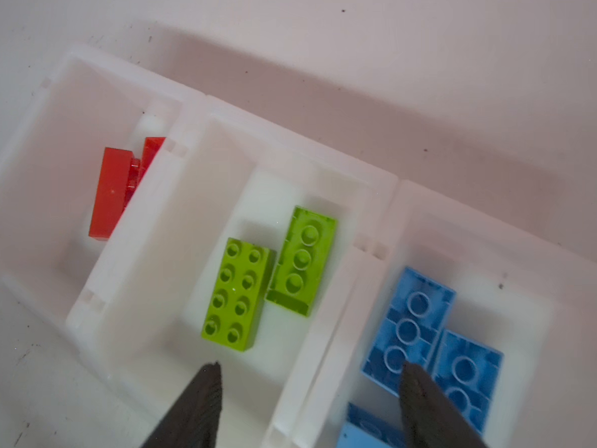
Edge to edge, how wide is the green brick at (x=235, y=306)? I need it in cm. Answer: roughly 3.4 cm
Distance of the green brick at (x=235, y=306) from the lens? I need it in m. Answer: roughly 0.219 m
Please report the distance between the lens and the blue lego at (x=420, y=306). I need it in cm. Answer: roughly 19.9 cm
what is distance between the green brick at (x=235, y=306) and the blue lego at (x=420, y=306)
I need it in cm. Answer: roughly 11.5 cm
